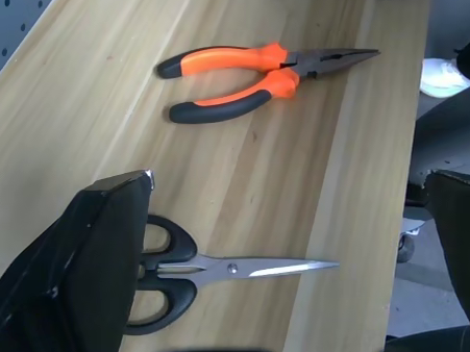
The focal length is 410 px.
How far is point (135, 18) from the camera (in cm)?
31.2
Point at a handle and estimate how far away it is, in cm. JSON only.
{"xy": [280, 83], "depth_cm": 28.0}
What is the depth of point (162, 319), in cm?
22.0
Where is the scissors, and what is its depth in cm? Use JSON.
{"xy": [178, 286], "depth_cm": 22.8}
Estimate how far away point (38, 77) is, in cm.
28.2
